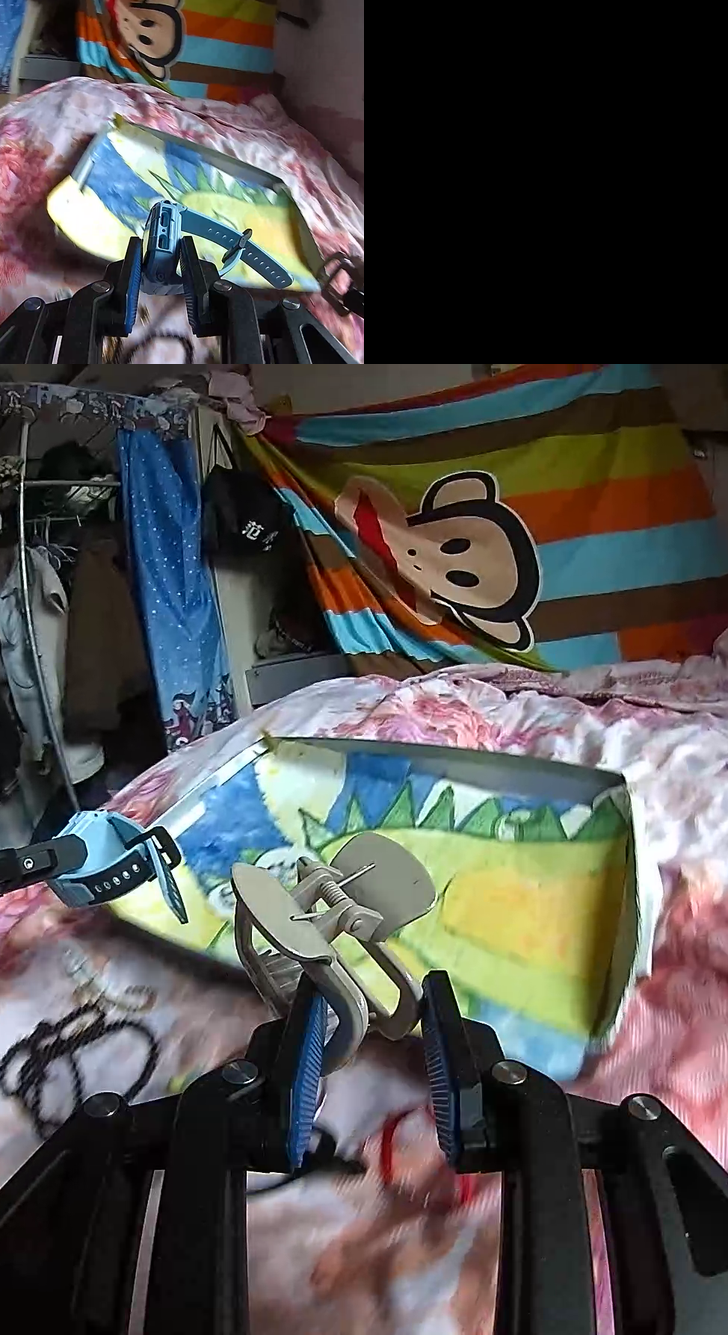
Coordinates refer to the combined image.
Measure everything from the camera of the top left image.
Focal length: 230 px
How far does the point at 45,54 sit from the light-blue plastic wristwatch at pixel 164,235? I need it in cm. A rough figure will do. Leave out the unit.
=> 137
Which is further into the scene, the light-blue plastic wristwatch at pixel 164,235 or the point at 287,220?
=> point at 287,220
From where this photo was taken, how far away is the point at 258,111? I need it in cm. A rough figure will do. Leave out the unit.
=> 147
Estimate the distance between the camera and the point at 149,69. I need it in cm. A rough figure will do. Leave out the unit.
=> 133
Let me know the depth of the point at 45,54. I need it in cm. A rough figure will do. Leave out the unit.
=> 97
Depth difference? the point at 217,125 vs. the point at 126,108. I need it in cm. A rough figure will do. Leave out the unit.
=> 57
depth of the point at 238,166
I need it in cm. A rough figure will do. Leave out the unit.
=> 42
